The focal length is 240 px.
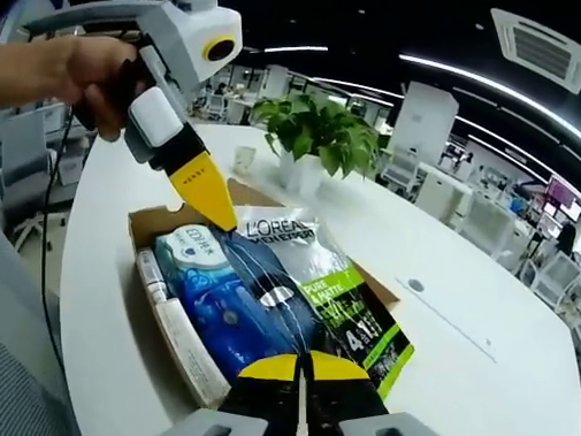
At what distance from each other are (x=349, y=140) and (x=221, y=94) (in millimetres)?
6281

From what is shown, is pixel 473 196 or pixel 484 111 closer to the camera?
pixel 473 196

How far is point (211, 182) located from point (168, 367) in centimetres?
21.7

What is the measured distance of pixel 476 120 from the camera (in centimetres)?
443.5

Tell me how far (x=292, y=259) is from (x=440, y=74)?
555.4cm

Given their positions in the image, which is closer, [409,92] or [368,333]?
[368,333]

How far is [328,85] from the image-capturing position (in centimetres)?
581.2

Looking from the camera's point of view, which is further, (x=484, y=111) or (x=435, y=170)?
(x=484, y=111)

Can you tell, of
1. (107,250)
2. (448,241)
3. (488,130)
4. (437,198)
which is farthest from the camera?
(488,130)

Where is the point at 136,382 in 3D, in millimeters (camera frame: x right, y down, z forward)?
(-168, 168, 174)

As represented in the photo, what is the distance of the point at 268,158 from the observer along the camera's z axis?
3.406ft

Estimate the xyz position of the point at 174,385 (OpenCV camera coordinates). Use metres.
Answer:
(-0.126, 0.172, 0.189)

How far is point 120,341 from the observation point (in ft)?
0.686

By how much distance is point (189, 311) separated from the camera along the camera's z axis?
0.252m

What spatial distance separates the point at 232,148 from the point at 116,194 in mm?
648

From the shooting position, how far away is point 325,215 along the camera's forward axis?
0.644 meters

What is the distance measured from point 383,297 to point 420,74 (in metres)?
5.704

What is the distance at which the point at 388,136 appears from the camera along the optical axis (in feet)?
16.827

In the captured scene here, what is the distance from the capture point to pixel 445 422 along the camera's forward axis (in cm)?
18.0

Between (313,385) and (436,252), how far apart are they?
0.701 meters

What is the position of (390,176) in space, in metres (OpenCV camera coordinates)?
(1.406, -0.608, 3.209)

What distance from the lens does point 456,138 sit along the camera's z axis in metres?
5.170

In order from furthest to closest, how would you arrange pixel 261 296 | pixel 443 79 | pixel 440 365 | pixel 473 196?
pixel 443 79 → pixel 473 196 → pixel 440 365 → pixel 261 296
